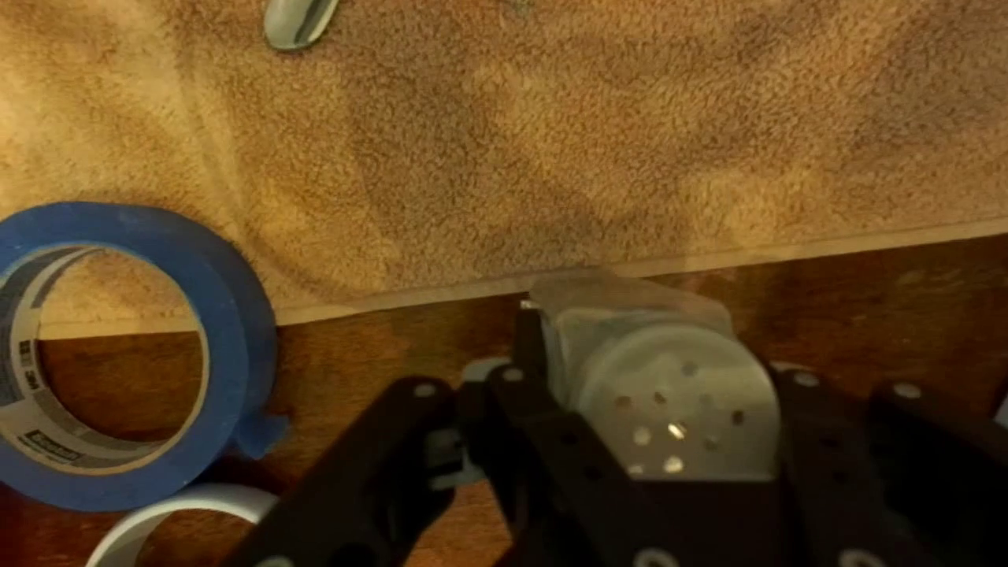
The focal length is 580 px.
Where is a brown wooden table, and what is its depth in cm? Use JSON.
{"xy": [906, 294], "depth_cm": 22.3}
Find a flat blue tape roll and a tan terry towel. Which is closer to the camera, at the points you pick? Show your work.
Flat blue tape roll: pixel (241, 330), depth ≈ 19.6 cm
Tan terry towel: pixel (472, 158), depth ≈ 21.7 cm
Compare the depths: 19.6 < 21.7
Closer to the camera: flat blue tape roll
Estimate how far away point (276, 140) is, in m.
0.22
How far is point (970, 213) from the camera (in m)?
0.22
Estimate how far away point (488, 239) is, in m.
0.22
